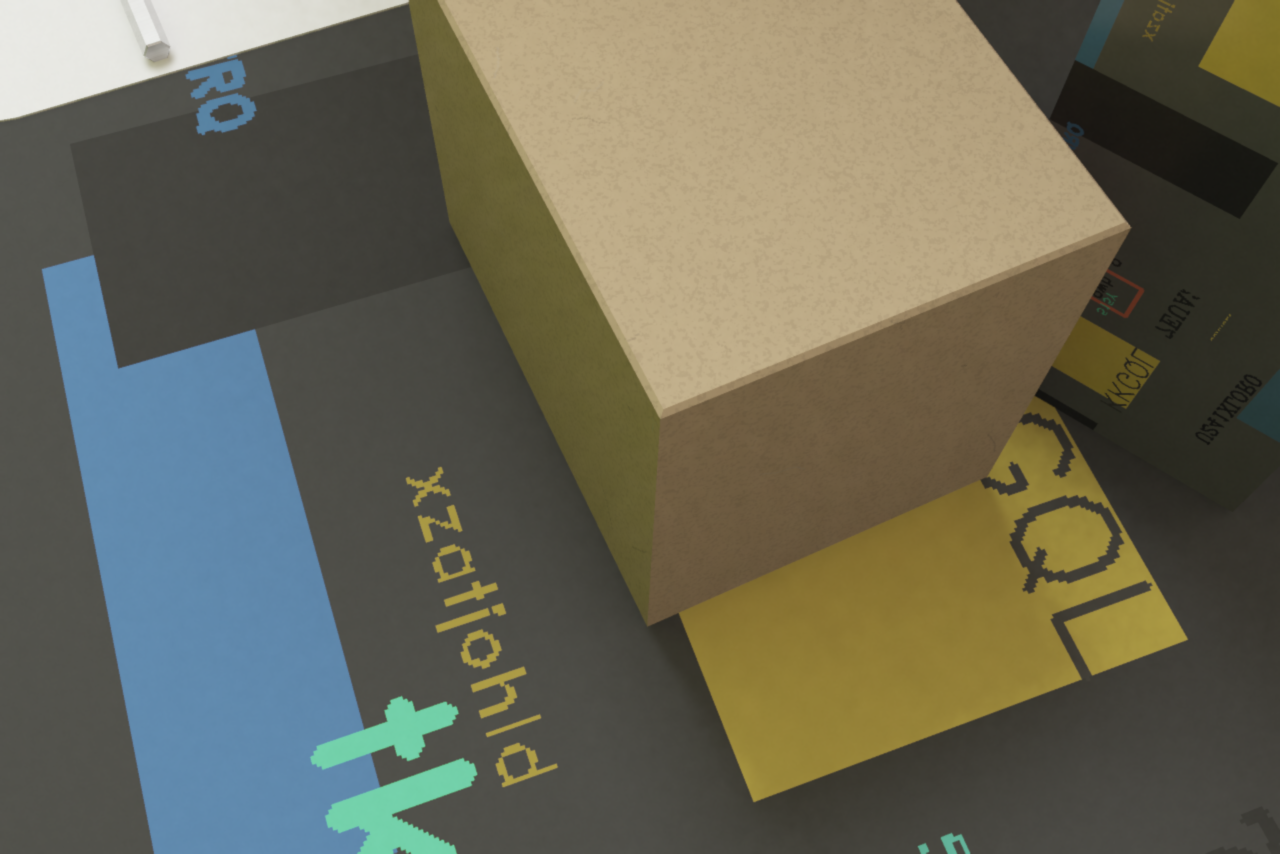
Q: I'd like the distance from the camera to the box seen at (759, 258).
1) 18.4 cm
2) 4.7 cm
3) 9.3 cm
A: 1) 18.4 cm
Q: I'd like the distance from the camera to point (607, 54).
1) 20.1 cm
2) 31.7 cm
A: 1) 20.1 cm
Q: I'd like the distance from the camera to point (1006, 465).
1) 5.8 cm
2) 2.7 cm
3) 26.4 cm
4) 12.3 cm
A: 3) 26.4 cm
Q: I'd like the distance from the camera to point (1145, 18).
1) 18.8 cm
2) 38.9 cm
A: 1) 18.8 cm
